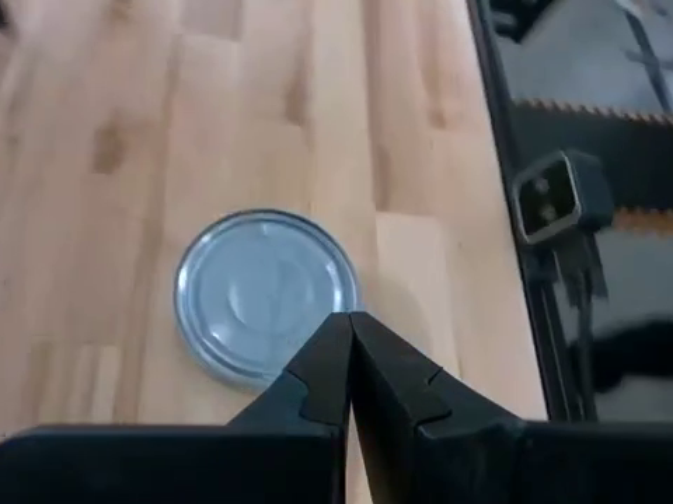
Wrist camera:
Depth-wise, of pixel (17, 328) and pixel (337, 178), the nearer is pixel (17, 328).
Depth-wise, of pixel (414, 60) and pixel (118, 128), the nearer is pixel (118, 128).
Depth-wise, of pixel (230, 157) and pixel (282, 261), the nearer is pixel (282, 261).
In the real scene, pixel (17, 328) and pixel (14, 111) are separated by 12.5 centimeters, point to point.
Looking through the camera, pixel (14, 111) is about 24.2 centimeters away.
